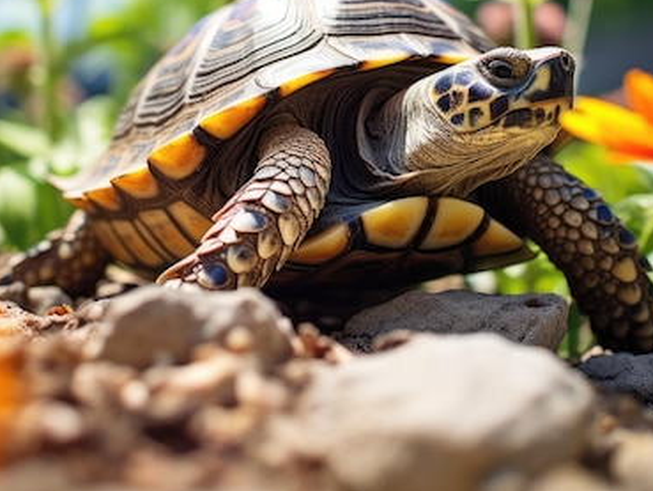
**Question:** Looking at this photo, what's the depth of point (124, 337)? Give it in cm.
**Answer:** The z-distance from the camera to point (124, 337) is 35.0 centimetres.

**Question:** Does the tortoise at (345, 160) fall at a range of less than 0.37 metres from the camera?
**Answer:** no

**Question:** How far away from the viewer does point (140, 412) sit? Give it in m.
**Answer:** From where the picture was taken, point (140, 412) is about 0.325 metres away.

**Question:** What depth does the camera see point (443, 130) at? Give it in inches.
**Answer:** From the viewpoint of this photo, point (443, 130) is 19.0 inches away.

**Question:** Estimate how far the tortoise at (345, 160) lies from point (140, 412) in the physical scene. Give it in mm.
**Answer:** The segment joining point (140, 412) and the tortoise at (345, 160) has a length of 221 millimetres.

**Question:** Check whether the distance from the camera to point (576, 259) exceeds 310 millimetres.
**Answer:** yes

